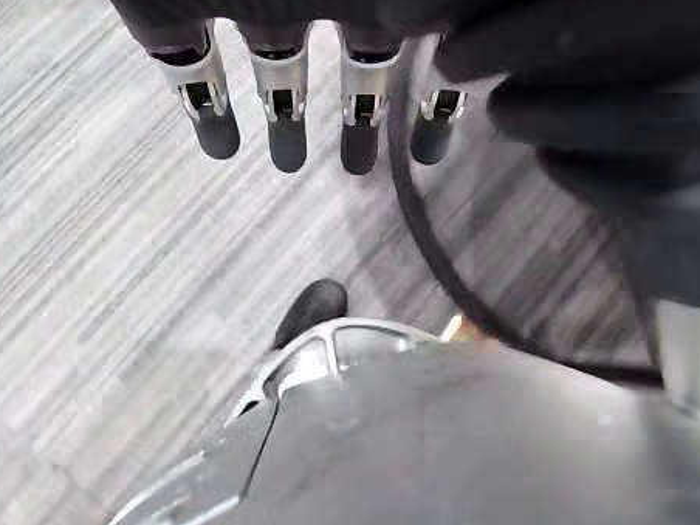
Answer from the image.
Checking the spot at [291, 282] against the spot at [612, 95], the one with less depth is the spot at [612, 95].
As far as I can tell, the spot at [44, 507] is 53 centimeters from the camera.
The camera is separated from the spot at [477, 395] by 16 centimeters.
From the viewpoint of this photo, the spot at [355, 81] is 14 centimeters away.
Looking through the camera, the spot at [61, 462] is about 54 centimeters away.
Going straight from the spot at [291, 282] to the spot at [44, 507] covers 39 centimeters.
The estimated depth of the spot at [445, 208] from the camera is 65 centimeters.
The distance of the spot at [445, 208] from the spot at [61, 462] is about 58 centimeters.
